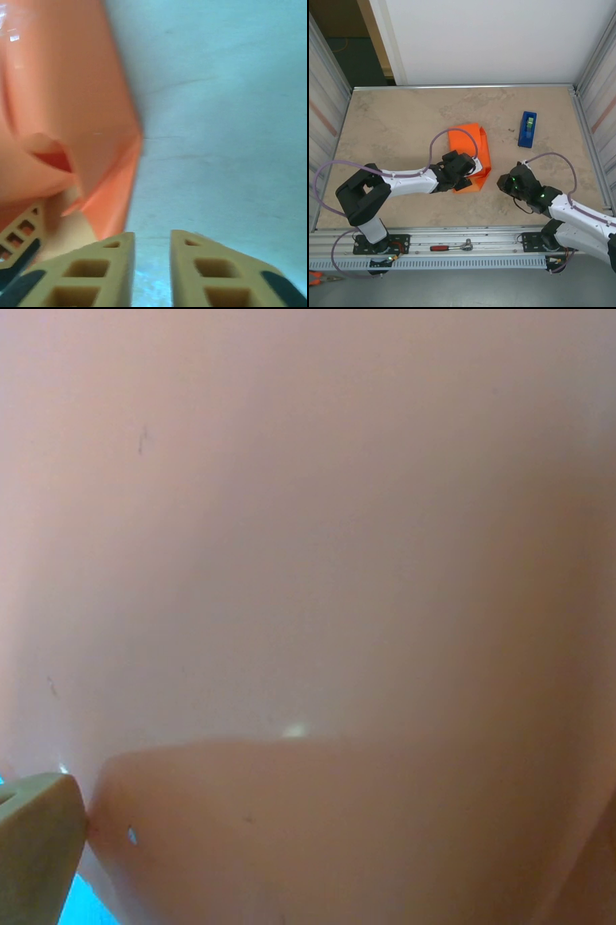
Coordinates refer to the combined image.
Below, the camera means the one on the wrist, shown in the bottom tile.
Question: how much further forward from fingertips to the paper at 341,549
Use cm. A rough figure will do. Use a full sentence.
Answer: The paper at 341,549 lies ahead of the gripper tips, along the gripper axis, by 1 cm.

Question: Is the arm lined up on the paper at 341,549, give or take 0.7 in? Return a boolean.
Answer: False

